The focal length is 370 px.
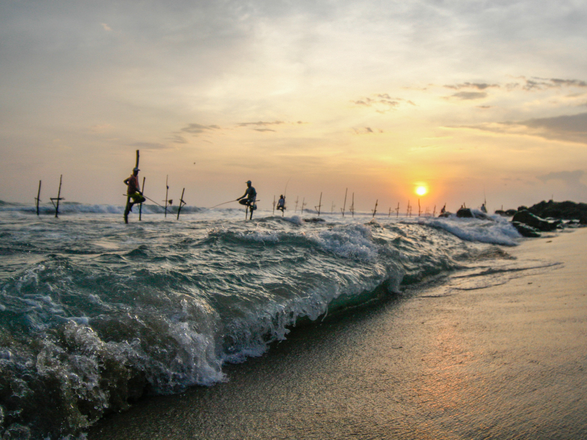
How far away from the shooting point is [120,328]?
2.73m

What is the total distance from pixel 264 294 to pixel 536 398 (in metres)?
2.51

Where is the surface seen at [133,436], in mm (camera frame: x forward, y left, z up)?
(2027, 883, -1195)

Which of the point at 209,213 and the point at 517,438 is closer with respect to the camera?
the point at 517,438

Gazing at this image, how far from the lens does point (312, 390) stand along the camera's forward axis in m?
2.55

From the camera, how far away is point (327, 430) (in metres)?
2.08

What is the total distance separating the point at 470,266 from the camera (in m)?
7.94

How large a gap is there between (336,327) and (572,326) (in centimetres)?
223

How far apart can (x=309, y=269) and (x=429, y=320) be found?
173 centimetres

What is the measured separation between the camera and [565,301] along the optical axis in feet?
14.4

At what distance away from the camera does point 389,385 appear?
2600 mm

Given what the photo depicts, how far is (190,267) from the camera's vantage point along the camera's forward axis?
4.54 m

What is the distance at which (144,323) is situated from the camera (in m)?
2.85

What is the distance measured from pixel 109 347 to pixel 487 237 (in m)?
13.5

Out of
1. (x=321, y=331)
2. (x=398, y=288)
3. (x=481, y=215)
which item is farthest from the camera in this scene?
(x=481, y=215)

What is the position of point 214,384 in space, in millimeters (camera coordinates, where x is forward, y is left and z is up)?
(2625, 565, -1175)

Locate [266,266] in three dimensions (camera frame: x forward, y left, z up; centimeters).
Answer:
(512, 38, -65)

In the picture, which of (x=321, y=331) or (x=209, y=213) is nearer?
(x=321, y=331)

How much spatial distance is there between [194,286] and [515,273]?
18.8 ft

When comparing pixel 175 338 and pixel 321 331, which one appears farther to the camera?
pixel 321 331

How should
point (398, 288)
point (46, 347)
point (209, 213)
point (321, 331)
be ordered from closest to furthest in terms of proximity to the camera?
1. point (46, 347)
2. point (321, 331)
3. point (398, 288)
4. point (209, 213)

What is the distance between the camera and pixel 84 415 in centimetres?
212

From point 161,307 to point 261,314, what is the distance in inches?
37.4
